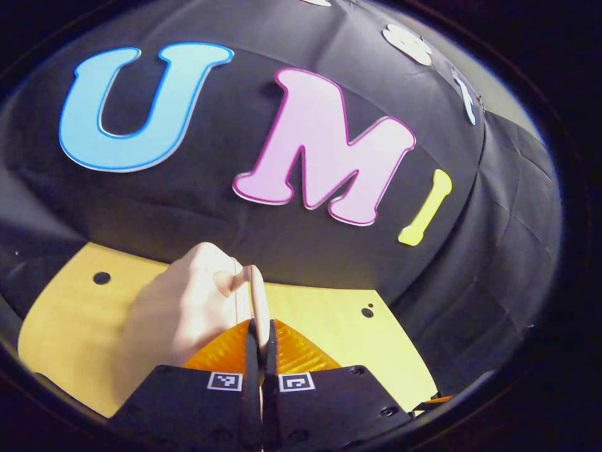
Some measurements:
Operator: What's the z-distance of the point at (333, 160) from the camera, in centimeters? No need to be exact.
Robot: about 37 cm
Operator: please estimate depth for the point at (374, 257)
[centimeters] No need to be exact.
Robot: about 61 cm
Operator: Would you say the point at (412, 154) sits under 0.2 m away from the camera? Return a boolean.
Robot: false
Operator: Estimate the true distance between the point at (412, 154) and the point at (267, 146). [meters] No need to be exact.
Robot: about 0.37 m
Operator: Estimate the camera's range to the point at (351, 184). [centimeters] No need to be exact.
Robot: about 42 cm
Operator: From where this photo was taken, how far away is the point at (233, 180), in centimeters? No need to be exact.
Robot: about 34 cm
